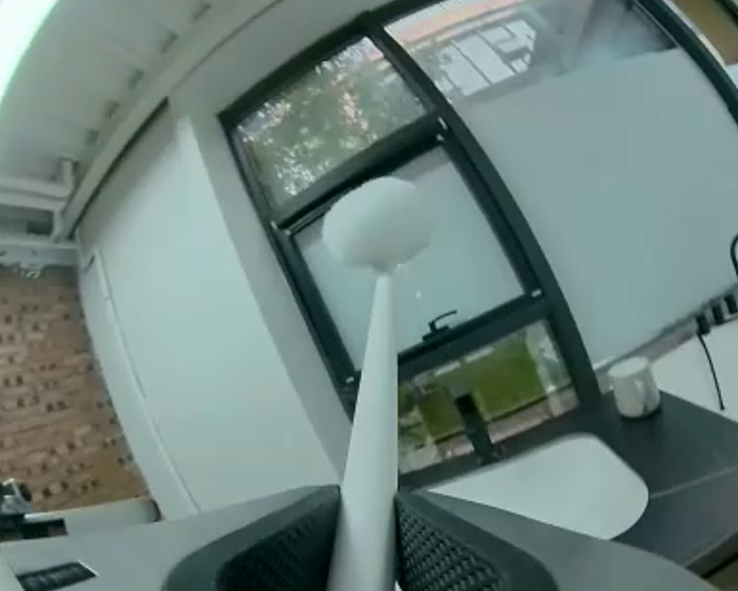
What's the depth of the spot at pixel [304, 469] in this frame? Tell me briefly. Around 1.12 m.
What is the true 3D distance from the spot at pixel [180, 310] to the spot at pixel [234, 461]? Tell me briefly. Estimated: 0.85 m.
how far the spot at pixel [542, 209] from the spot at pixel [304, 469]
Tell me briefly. It comes to 1.68 m.
